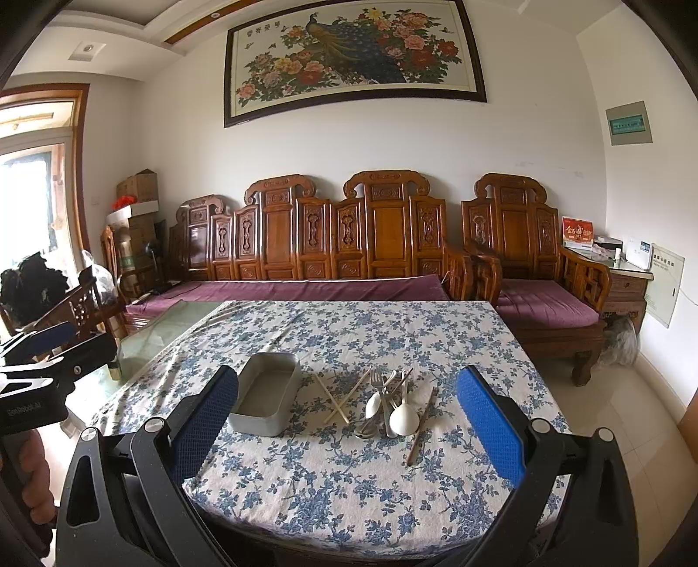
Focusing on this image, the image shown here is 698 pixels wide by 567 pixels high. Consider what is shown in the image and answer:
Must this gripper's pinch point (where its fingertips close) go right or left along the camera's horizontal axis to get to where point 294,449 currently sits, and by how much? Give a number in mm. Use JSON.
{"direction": "left", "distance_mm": 94}

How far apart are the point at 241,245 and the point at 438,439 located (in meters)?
1.733

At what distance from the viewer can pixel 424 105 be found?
1321 mm

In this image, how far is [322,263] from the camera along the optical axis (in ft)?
5.438

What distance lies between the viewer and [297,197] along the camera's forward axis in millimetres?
1626

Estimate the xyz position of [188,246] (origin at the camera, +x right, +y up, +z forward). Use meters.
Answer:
(-1.276, 0.386, 1.862)

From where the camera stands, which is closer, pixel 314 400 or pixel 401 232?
pixel 314 400

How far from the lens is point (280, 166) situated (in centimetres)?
162.3

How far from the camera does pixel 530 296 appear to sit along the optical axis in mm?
1110

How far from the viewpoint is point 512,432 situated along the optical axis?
0.065 metres

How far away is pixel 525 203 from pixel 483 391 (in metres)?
1.751

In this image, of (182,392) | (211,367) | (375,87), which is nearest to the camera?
(182,392)

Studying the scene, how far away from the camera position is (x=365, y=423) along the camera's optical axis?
17.71 inches

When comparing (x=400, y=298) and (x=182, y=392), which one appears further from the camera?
(x=400, y=298)

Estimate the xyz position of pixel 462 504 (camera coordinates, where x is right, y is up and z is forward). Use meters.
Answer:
(0.166, -0.303, 0.273)

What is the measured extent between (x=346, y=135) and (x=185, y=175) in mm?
1333

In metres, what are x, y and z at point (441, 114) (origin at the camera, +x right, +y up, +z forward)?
(0.585, 1.116, 1.320)

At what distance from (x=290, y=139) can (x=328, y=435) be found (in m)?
1.727

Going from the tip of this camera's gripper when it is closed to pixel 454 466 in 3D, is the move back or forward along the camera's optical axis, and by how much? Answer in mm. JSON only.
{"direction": "forward", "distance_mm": 213}

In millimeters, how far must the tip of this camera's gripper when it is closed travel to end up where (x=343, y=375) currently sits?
495

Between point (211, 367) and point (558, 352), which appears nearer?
point (211, 367)

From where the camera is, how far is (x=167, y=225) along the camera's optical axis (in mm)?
1918

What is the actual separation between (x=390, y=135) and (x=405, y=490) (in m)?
1.703

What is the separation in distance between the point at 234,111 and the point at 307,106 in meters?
0.578

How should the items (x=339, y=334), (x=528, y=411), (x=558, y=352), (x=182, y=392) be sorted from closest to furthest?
(x=528, y=411), (x=182, y=392), (x=339, y=334), (x=558, y=352)

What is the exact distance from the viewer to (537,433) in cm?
6.0

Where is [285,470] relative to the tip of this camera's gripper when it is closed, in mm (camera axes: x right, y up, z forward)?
(-103, -252, 233)
